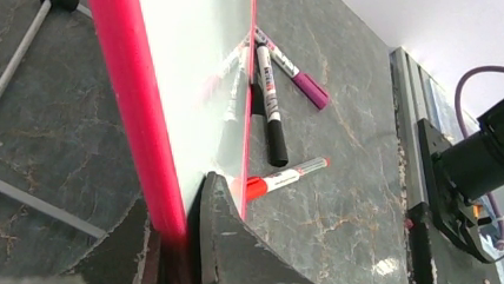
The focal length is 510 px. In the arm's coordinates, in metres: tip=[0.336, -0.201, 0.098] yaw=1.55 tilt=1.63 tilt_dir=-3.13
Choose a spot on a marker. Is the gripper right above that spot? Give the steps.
Marker: pixel (315, 91)
Where the gripper would land: (182, 185)
Error right in the image ≈ 0.220 m
Error up in the image ≈ 0.263 m
Image right, in the arm's axes = (cos(yaw), sin(yaw)) = (cos(1.55), sin(1.55)) = (0.021, 1.000)
Image up, in the arm's axes = (-sin(yaw), cos(yaw)) = (-1.000, 0.021)
Move = error right × image right + error up × image up = 0.220 × (0.021, 1.000) + 0.263 × (-1.000, 0.021) = (-0.258, 0.226) m
New position = tip + move = (0.336, -0.201) + (-0.258, 0.226) = (0.078, 0.025) m
Distance to move = √((-0.258)² + 0.226²) = 0.343 m
Lined up (within 0.02 m)? 0.343 ≥ 0.02, so no
